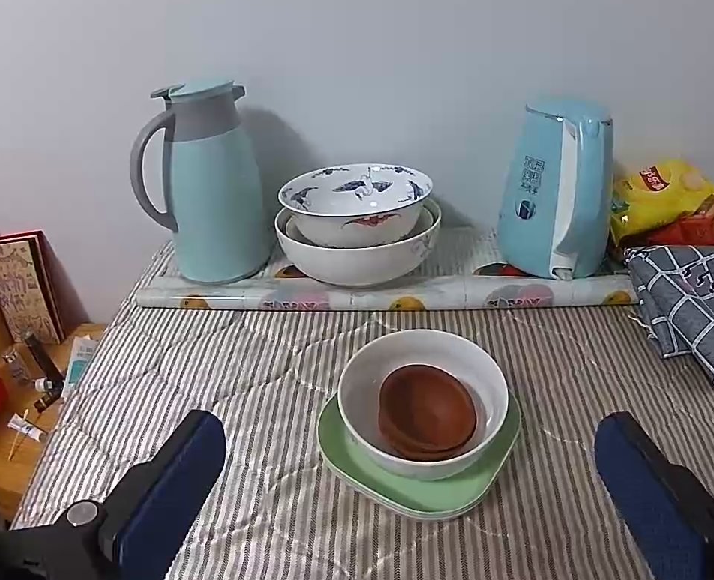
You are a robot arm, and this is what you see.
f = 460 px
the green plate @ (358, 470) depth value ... 0.331 metres
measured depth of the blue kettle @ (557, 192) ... 0.466 metres
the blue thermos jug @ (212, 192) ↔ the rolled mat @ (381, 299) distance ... 0.229 metres
